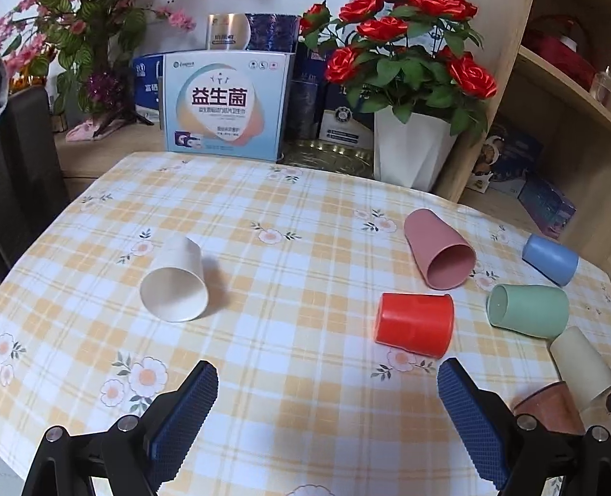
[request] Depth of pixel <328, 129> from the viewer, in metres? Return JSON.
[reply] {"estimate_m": 0.733}
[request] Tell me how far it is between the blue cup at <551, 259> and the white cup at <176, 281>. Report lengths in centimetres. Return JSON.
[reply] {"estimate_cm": 57.0}
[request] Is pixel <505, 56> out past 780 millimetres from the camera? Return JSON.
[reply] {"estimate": false}
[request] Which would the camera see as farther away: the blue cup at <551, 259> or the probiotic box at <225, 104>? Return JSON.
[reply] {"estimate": "probiotic box"}
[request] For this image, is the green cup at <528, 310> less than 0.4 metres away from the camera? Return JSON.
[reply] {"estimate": true}
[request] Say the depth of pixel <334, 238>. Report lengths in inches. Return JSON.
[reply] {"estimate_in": 15.6}
